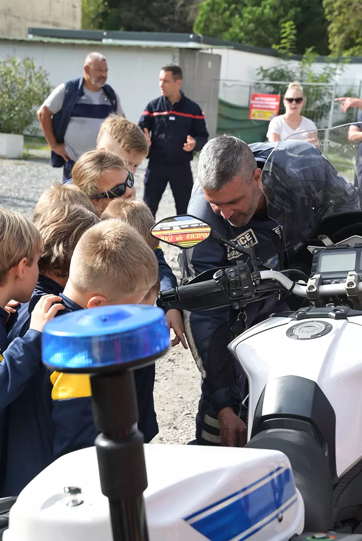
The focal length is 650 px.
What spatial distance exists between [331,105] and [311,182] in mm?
16788

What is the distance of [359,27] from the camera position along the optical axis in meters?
31.1

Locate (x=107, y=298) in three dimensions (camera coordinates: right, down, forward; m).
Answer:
(-0.18, 0.07, 1.65)

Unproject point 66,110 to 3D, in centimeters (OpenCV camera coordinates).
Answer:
(-109, -153, 623)

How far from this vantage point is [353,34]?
3155 centimetres

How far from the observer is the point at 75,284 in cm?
173

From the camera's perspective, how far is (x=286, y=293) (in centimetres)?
216

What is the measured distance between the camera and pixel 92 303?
64.4 inches

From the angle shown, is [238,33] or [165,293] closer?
[165,293]

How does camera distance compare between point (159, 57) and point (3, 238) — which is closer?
point (3, 238)

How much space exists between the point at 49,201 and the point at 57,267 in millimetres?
464

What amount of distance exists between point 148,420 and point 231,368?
52 centimetres

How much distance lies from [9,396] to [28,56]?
21.4 meters

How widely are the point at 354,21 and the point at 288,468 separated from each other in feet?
108

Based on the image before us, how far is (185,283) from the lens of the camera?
7.47ft

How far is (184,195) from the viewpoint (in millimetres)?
7508

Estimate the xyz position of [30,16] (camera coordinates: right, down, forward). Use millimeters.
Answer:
(-7133, -12072, 31047)

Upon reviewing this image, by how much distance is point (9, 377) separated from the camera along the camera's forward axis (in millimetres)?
1702

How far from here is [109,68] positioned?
2041cm

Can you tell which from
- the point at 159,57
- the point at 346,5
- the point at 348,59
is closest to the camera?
the point at 159,57

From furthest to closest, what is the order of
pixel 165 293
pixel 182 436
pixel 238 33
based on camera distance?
pixel 238 33, pixel 182 436, pixel 165 293

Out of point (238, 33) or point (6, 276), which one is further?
point (238, 33)

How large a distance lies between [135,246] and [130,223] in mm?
1025
